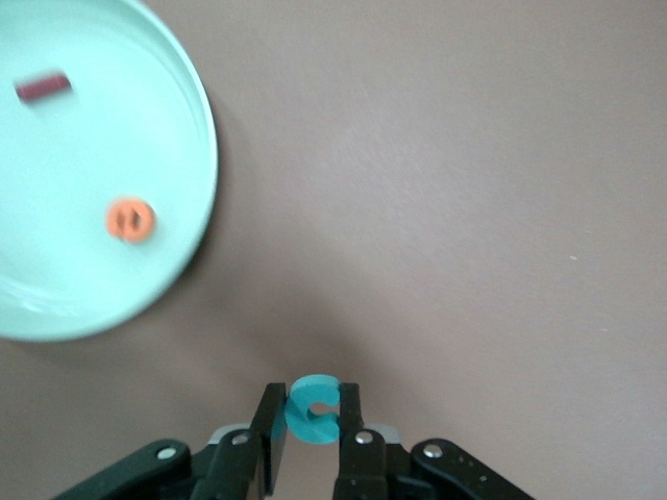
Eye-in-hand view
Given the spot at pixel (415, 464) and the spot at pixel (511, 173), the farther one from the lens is the spot at pixel (511, 173).
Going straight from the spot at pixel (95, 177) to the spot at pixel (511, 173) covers 245 mm.
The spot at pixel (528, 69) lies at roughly 234 mm from the camera.
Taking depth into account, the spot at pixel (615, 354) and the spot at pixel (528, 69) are 178 mm apart.
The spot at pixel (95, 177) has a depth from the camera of 236 mm.
